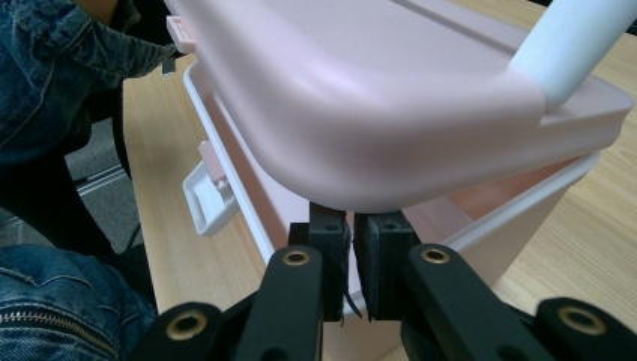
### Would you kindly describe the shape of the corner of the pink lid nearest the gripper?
Smoothly rounded

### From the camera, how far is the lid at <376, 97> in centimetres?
6.8 cm

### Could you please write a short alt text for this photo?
A black gripper is at the edge of a pale pink lid tilted over an open plastic box on a wooden table.

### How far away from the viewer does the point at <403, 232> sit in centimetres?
7.2 cm

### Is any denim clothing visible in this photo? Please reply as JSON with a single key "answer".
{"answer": "yes"}

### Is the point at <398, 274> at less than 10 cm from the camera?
yep

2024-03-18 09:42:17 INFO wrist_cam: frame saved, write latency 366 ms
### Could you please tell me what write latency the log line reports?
The log line reports a write latency of 366 ms.

